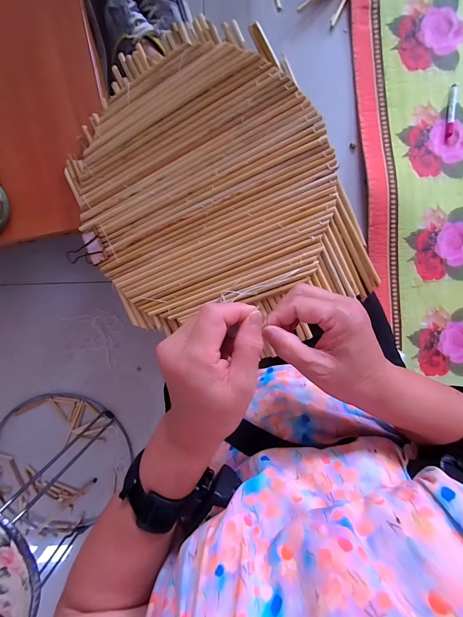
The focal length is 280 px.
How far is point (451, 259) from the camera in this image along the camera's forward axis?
641 millimetres

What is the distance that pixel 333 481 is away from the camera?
233 mm

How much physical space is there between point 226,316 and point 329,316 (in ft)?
0.269

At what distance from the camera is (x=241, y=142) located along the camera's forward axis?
35.1 cm

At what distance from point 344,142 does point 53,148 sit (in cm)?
59.6

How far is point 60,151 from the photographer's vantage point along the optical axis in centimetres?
42.5

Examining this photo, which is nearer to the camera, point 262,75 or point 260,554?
point 260,554

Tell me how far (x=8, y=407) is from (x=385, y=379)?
0.856 metres

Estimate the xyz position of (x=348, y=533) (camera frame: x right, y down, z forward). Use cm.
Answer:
(7.5, 14.3, 18.0)

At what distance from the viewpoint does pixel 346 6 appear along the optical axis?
61.1 cm

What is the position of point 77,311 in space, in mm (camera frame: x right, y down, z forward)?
(-378, 7, 690)

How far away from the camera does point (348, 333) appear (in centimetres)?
21.3

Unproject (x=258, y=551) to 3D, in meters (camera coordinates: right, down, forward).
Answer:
(0.020, 0.175, 0.203)

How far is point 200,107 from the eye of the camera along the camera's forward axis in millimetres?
351

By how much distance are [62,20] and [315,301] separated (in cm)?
55.5

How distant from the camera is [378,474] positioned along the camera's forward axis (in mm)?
231

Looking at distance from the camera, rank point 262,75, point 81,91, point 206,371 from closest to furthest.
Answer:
point 206,371
point 262,75
point 81,91

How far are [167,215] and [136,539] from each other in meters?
0.354

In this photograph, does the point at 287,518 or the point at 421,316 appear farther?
the point at 421,316

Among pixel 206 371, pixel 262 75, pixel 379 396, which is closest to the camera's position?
pixel 206 371

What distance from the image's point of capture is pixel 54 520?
27.91 inches

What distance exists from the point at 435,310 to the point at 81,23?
0.849 m
